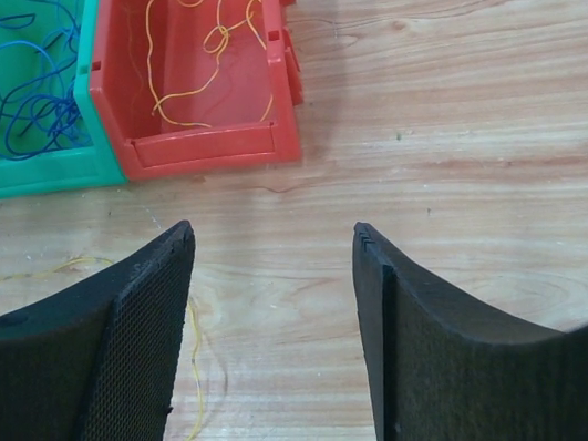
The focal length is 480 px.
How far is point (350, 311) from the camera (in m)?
0.289
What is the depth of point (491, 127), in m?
0.308
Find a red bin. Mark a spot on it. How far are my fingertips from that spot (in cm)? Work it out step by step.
Where the fingertips would meet: pixel (274, 235), depth ≈ 14.9 cm
Red bin: pixel (195, 105), depth ≈ 35.9 cm
Forward = object depth − fingertip depth = 35.9 − 14.9 = 21.0 cm
Right of the fingertips ≈ -6.8 cm
Down from the fingertips ≈ -7.0 cm
Straight-line distance = √(forward² + right² + down²) = √(21.0² + (-6.8)² + (-7.0)²) = 23.2 cm
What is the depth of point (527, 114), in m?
0.306
